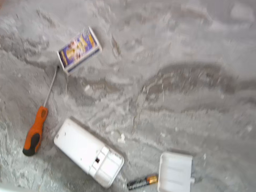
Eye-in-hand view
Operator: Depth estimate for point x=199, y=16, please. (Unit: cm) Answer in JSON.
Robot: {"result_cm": 35}
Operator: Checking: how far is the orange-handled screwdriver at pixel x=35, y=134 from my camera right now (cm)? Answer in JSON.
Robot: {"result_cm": 32}
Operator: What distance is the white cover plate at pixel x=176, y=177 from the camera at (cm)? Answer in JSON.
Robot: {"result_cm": 27}
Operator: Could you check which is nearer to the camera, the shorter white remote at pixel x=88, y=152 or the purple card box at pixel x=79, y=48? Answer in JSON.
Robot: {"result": "shorter white remote"}
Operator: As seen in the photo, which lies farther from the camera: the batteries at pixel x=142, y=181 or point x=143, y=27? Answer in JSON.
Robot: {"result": "point x=143, y=27"}
